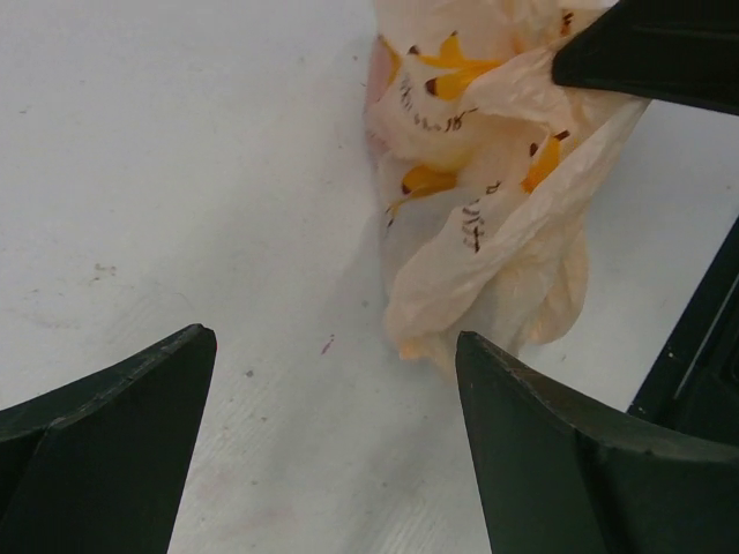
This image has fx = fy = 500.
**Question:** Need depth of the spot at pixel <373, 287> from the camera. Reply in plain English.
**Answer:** Measured from the camera, the spot at pixel <373, 287> is 36.6 cm away.

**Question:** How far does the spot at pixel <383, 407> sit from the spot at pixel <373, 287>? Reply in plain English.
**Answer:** The distance of the spot at pixel <373, 287> from the spot at pixel <383, 407> is about 8.6 cm.

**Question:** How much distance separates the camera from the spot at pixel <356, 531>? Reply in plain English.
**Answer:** The depth at the spot at pixel <356, 531> is 31.1 cm.

